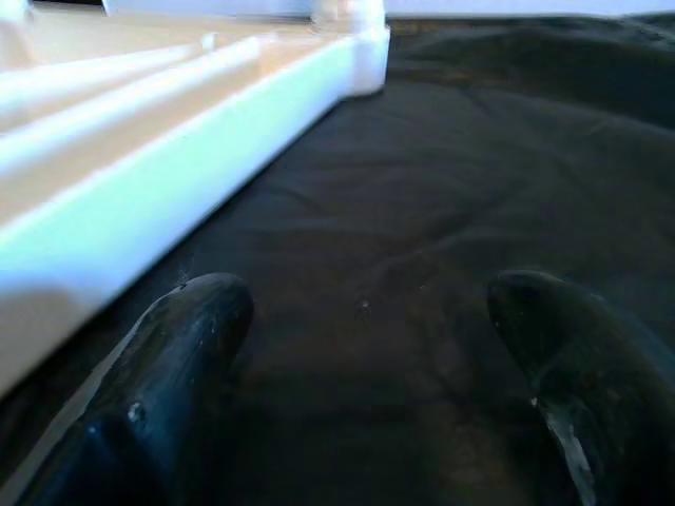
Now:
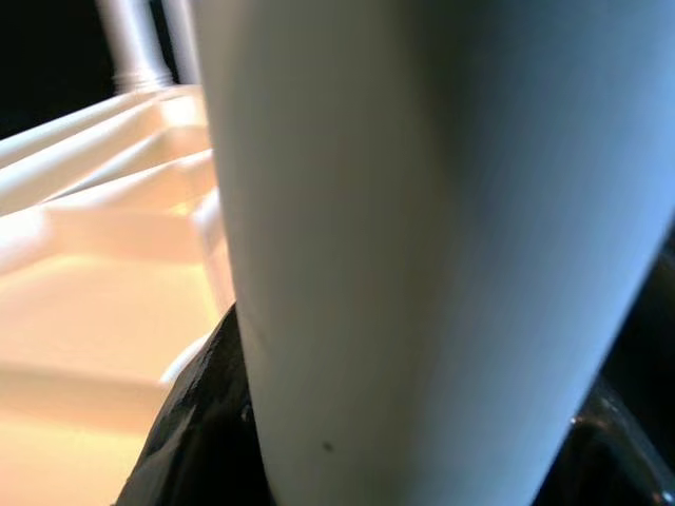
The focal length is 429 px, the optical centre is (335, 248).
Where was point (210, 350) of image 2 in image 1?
on the gripper
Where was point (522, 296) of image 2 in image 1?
out of view
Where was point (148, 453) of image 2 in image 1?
on the gripper
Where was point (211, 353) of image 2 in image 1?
on the gripper
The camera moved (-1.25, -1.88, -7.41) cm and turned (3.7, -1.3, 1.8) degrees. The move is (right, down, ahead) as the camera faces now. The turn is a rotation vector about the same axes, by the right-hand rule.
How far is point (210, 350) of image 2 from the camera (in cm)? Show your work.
Same point in image 1: it moves with the camera, so can't triangulate
Depth ≈ 6.6 cm
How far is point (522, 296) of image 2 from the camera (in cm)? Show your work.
Same point in image 1: out of view, so can't triangulate
Depth ≈ 5.2 cm
